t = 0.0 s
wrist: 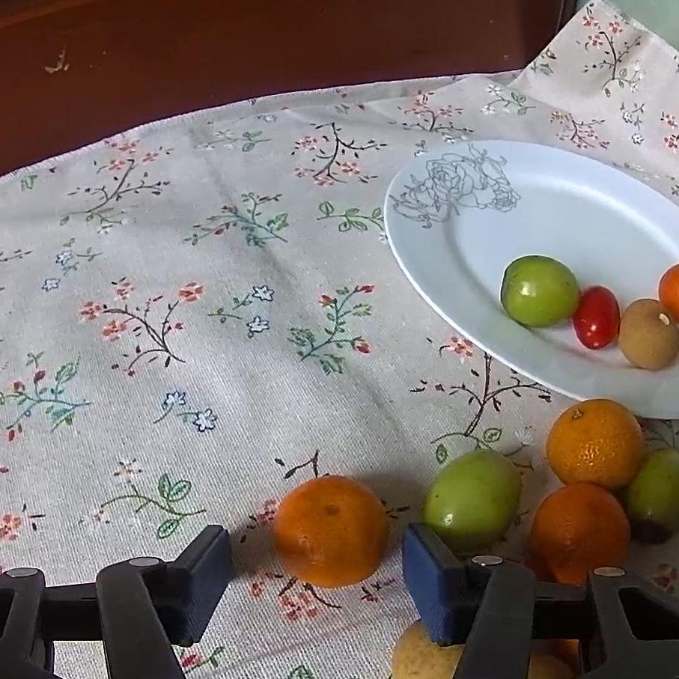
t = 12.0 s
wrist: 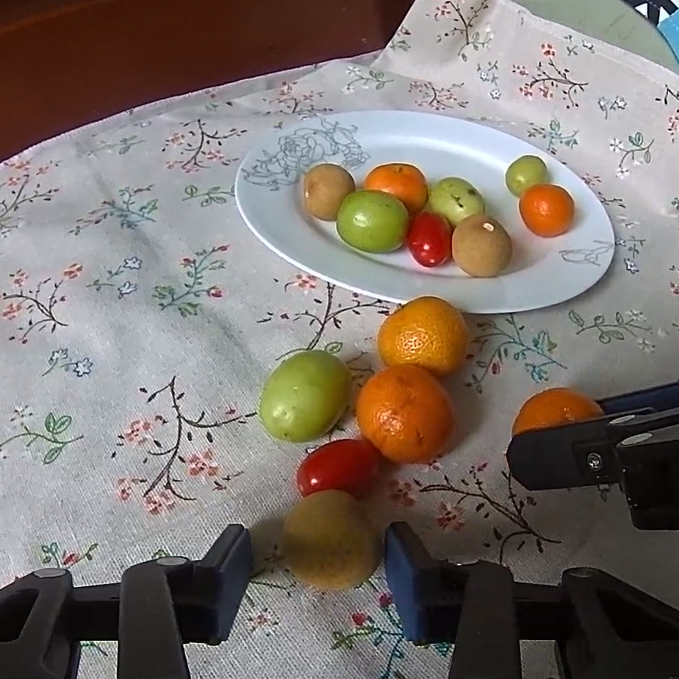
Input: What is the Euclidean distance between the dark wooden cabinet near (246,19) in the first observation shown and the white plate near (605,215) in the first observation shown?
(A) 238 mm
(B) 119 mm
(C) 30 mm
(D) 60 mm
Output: (A) 238 mm
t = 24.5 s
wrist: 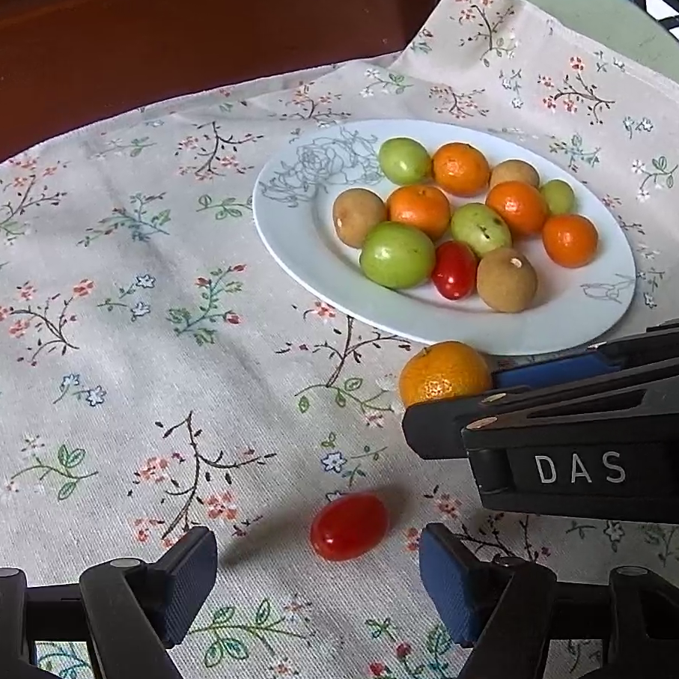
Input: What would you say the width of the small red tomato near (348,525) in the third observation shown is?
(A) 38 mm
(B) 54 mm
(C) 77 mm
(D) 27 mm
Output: (D) 27 mm
